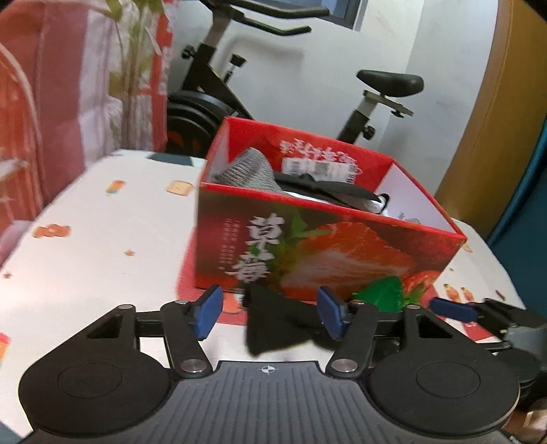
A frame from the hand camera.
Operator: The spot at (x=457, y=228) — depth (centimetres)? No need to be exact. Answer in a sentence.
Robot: The spot at (x=457, y=228) lies at roughly 26 cm from the camera.
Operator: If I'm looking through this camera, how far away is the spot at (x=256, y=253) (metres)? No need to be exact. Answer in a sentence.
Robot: From where the picture was taken, the spot at (x=256, y=253) is about 0.23 m away.
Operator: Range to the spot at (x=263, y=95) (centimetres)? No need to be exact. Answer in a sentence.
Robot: Measured from the camera, the spot at (x=263, y=95) is 102 cm away.
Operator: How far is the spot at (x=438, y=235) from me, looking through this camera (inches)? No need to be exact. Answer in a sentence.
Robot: From the viewpoint of this photo, the spot at (x=438, y=235) is 9 in away.
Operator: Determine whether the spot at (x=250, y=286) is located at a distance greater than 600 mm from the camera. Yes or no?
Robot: no
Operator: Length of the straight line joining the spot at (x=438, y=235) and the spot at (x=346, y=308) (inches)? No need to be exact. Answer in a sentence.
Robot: Going straight from the spot at (x=438, y=235) to the spot at (x=346, y=308) covers 8 in.
